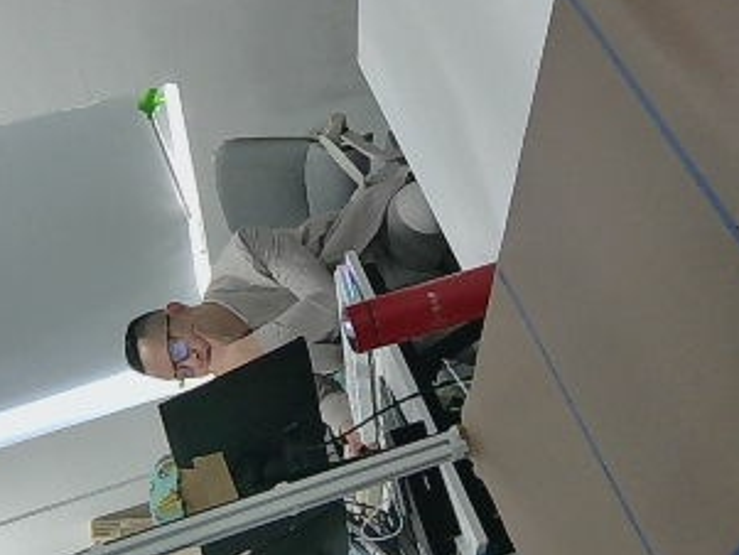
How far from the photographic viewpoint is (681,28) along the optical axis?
2.421 feet

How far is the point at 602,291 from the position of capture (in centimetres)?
97.8

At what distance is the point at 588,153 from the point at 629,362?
183 mm

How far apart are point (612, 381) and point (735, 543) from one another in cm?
18.4

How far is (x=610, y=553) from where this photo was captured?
3.755 ft

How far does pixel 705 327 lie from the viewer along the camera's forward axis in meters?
0.823

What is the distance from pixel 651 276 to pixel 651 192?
0.074m

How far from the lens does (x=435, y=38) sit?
1.498 meters

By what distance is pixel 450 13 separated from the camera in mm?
1426

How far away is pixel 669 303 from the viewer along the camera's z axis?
0.866 meters

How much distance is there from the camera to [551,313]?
3.632 feet

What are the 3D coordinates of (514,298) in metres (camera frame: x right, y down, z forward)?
(0.152, 0.022, 1.195)

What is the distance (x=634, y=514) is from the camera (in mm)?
1052

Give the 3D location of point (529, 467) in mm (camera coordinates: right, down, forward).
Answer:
(184, 219, 1317)

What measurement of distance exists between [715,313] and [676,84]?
0.165m

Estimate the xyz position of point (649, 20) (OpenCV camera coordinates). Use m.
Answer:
(0.191, -0.176, 0.772)
